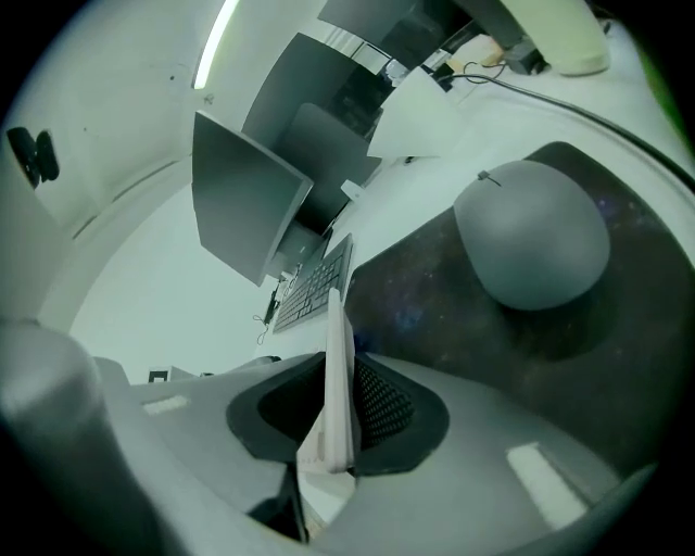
Input: please estimate depth for the calculator at (340, 403)
[a] 18 cm
[b] 11 cm
[c] 7 cm
Output: c
Input: Report the depth value at the spot at (241, 215).
[a] 20 cm
[b] 64 cm
[c] 36 cm
[d] 115 cm
Output: c
Input: please estimate depth for the spot at (242, 274)
[a] 60 cm
[b] 115 cm
[c] 219 cm
[d] 32 cm
Output: a
Input: what is distance of the spot at (210, 278) to the camera
[a] 51 cm
[b] 74 cm
[c] 109 cm
[d] 160 cm
Output: c
